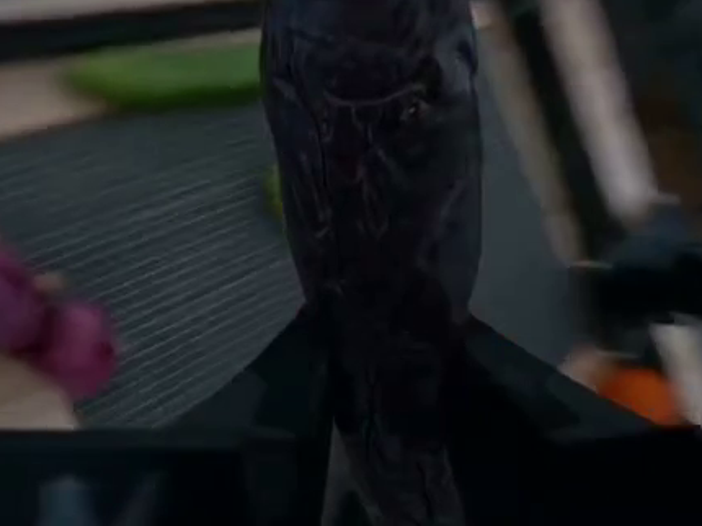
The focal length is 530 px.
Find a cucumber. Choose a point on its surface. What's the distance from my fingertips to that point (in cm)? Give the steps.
Where the fingertips would meet: at (387, 332), depth ~ 11.0 cm
Cucumber: at (165, 74), depth ~ 33.5 cm
Ahead = object depth - fingertip depth = 33.5 - 11.0 = 22.5 cm
Right of the fingertips ~ -12.0 cm
Down from the fingertips ~ -12.4 cm
Total distance = sqrt(ahead**2 + right**2 + down**2) = sqrt(22.5**2 + (-12.0)**2 + (-12.4)**2) = 28.4 cm
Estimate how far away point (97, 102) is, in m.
0.325
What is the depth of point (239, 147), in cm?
37.3
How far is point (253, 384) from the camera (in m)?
0.070
